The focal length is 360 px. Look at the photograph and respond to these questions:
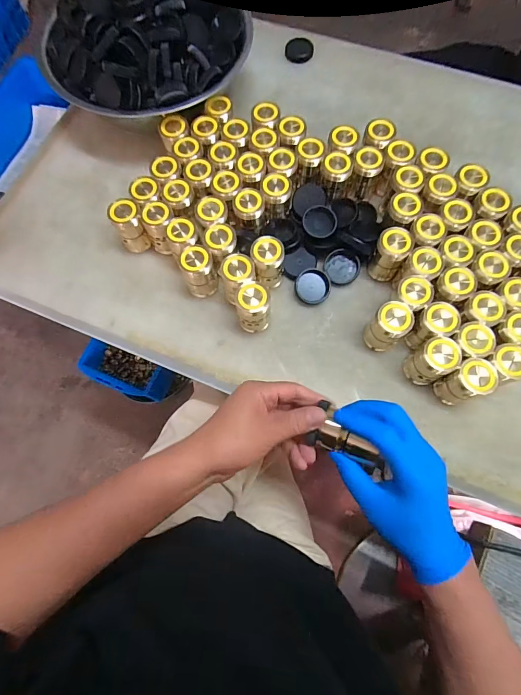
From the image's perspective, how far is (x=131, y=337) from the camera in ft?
1.471

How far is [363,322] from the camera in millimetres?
444

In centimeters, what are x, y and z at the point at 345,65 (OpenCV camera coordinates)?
(13.2, -43.6, 55.6)

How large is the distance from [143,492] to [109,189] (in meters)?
0.417

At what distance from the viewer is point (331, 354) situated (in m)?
0.433

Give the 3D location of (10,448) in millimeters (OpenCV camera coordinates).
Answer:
(-783, 318, 1129)

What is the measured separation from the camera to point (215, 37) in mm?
476

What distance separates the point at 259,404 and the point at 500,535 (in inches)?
11.61

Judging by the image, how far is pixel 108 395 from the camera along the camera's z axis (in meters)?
1.182

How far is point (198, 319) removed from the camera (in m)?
0.449

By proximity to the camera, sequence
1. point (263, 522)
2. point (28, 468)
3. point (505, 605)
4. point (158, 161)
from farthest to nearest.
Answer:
point (28, 468) → point (263, 522) → point (158, 161) → point (505, 605)

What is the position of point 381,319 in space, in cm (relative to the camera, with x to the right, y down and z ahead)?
(12.9, -3.0, 38.4)

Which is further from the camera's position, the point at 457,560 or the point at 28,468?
the point at 28,468

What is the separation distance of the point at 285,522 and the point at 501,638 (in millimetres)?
274

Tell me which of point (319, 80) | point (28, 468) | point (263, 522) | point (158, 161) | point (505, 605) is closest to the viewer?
point (505, 605)

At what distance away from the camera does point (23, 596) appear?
0.911 ft

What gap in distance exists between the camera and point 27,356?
1.269 m

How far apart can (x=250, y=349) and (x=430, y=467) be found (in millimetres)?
227

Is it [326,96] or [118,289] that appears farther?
[326,96]

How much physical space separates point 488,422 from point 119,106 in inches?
23.42

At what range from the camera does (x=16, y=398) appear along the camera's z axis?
1203mm

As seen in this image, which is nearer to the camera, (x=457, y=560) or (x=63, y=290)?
(x=457, y=560)

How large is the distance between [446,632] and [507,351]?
26.0 centimetres
